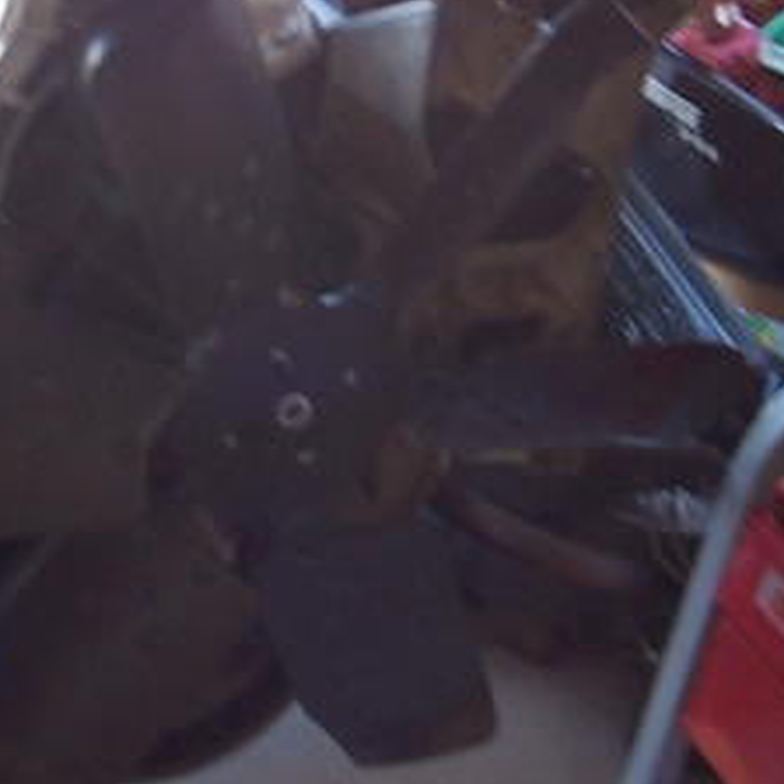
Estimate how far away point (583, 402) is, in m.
1.12
